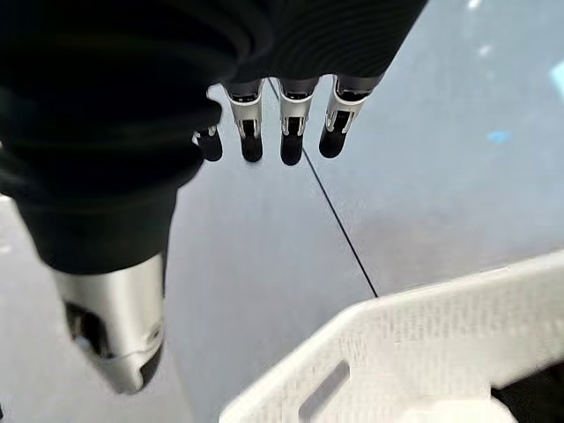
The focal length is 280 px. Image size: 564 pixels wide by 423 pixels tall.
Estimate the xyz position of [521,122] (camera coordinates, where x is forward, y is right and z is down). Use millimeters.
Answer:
(394, 358, -148)

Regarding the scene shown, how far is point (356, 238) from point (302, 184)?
13.7cm

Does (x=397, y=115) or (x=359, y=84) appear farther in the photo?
(x=397, y=115)

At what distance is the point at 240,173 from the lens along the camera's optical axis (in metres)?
0.57

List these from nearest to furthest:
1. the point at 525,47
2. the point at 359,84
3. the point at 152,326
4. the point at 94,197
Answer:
the point at 94,197
the point at 152,326
the point at 359,84
the point at 525,47

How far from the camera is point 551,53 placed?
0.38 metres

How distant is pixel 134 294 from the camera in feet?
0.20

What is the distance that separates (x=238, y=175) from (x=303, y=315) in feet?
0.99

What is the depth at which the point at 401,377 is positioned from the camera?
0.30m

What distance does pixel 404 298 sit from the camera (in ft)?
0.94

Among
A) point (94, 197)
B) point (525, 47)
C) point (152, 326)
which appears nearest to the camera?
point (94, 197)

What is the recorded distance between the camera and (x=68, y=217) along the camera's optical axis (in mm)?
48

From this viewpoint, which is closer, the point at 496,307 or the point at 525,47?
the point at 496,307

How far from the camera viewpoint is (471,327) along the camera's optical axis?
0.26 meters

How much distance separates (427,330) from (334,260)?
0.724ft

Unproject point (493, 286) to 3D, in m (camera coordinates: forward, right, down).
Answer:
(0.243, 0.195, 0.053)

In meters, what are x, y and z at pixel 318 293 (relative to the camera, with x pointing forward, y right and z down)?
(0.502, 0.089, 0.121)

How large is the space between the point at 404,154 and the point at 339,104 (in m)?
0.37

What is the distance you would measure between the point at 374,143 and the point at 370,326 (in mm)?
309

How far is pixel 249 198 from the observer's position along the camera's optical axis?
55.8 cm

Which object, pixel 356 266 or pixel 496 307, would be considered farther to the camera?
pixel 356 266

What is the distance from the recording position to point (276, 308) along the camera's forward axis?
532mm

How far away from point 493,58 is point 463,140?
130 millimetres
